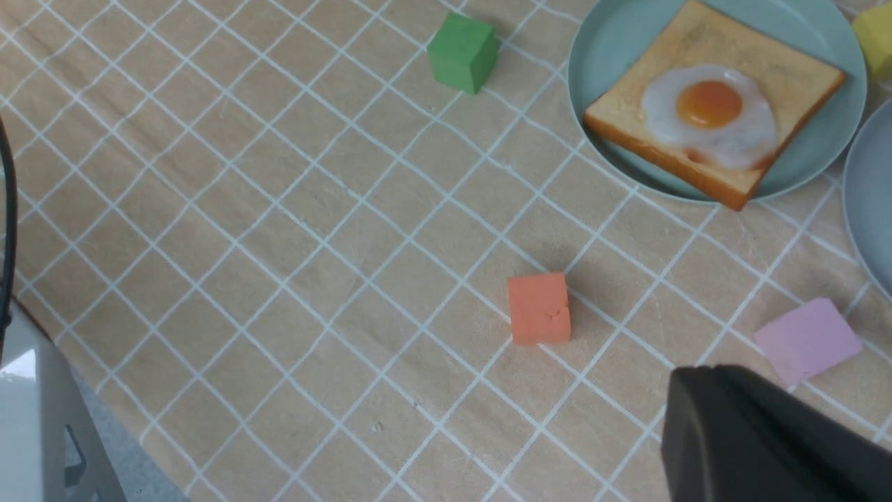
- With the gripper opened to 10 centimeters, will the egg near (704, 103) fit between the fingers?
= Yep
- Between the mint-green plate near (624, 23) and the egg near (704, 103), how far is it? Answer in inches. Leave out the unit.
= 3.9
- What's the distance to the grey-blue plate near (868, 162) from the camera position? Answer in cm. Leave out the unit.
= 39.9
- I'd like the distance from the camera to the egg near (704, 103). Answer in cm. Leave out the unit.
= 39.8
